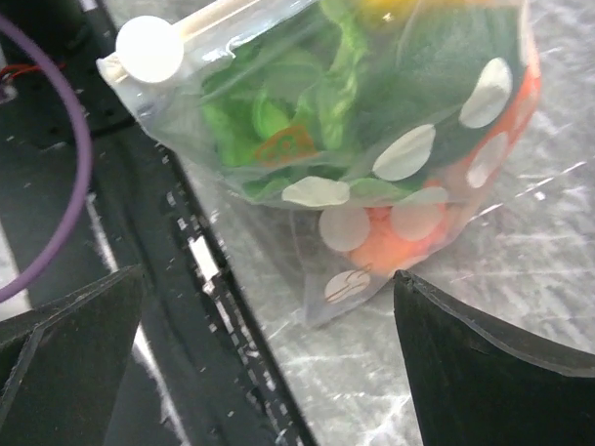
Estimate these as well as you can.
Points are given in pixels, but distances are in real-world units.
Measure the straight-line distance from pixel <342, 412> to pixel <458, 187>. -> 161 millimeters
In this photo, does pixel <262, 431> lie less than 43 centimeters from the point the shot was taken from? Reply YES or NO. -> YES
